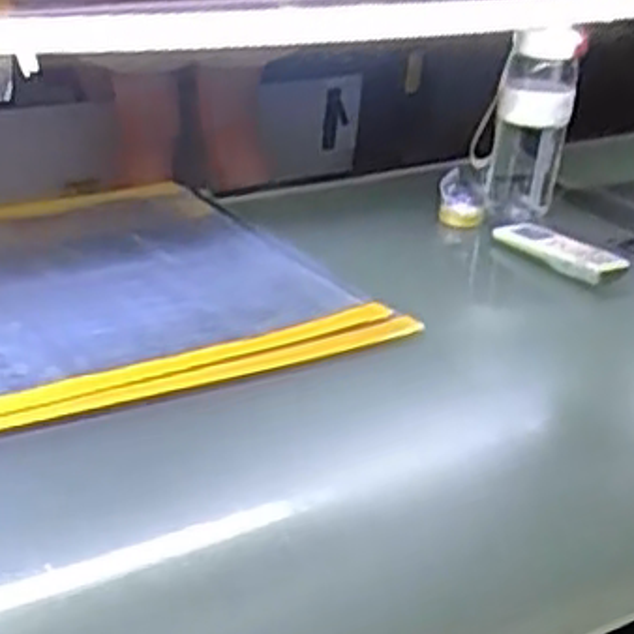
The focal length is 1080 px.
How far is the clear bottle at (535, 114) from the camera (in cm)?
130.3
